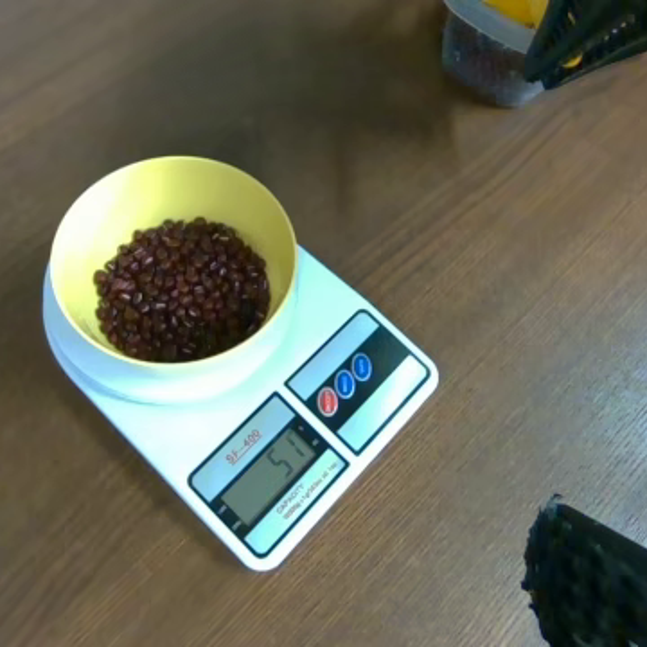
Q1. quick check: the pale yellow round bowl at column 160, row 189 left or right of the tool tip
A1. left

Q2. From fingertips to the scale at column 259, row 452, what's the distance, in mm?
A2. 216 millimeters

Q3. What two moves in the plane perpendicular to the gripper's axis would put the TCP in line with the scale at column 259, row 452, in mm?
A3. left by 3 millimeters and down by 124 millimeters

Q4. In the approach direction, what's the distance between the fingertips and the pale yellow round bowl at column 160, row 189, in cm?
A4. 24.9 centimeters

